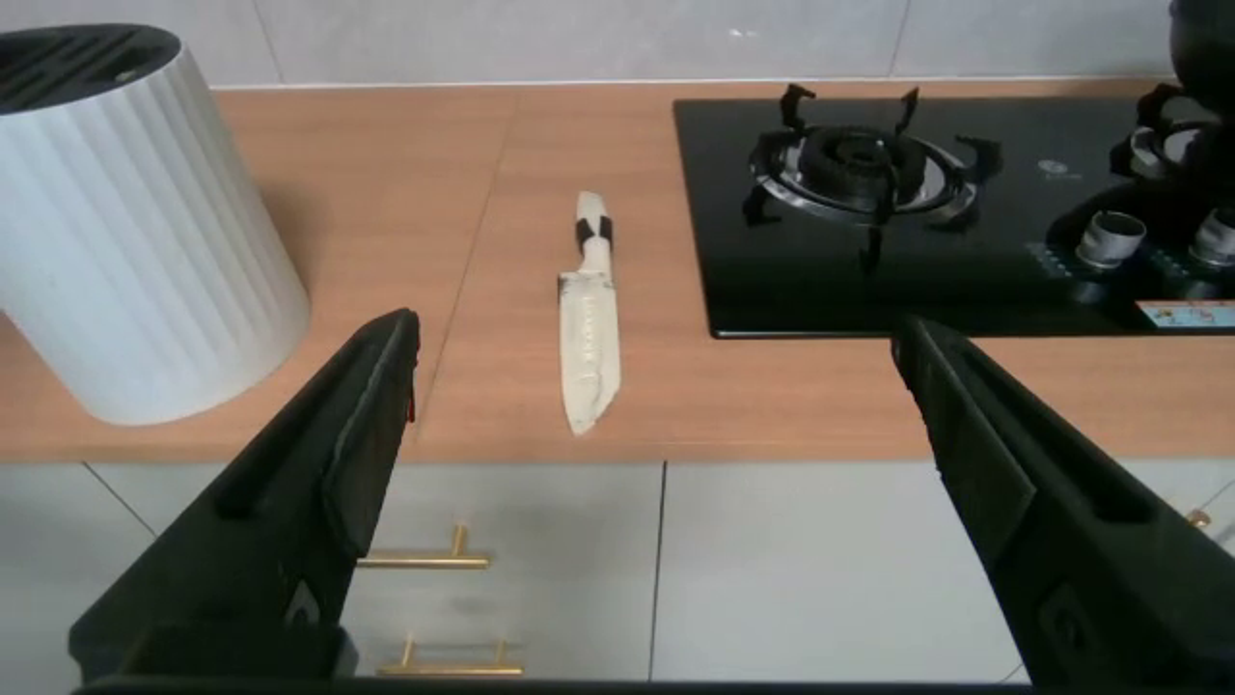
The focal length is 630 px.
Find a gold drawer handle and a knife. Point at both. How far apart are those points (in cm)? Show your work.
Gold drawer handle: pixel (439, 558), depth ≈ 48.9 cm
Knife: pixel (585, 286), depth ≈ 48.8 cm
Gap in the image plane ≈ 24.1 cm
Depth gap = 48.9 - 48.8 = 0.1 cm
Total distance = √(gap in the image plane² + depth gap²) = √(24.1² + 0.1²) = 24.1 cm
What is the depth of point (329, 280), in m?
0.518
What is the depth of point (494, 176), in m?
0.644
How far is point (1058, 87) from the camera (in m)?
0.826
